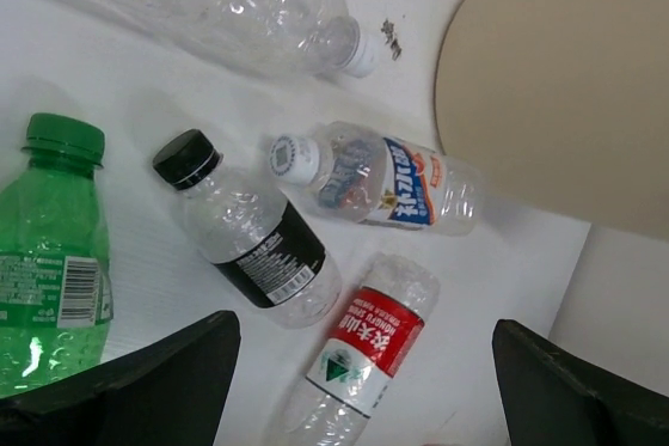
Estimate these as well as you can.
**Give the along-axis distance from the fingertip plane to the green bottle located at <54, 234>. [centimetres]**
The green bottle located at <54, 234>: 5.3 cm.

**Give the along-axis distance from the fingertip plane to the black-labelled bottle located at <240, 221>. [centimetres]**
The black-labelled bottle located at <240, 221>: 10.1 cm.

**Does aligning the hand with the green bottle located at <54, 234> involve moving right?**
no

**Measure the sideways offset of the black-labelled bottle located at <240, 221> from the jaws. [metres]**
0.072 m to the left, approximately.

